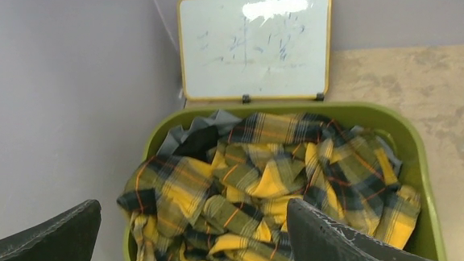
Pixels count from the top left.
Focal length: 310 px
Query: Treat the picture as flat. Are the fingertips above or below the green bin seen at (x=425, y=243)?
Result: Above
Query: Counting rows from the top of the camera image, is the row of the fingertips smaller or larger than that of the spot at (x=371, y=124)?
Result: Larger
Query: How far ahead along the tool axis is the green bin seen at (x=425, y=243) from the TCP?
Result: 7.8 cm
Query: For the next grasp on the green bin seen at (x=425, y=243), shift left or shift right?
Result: Right
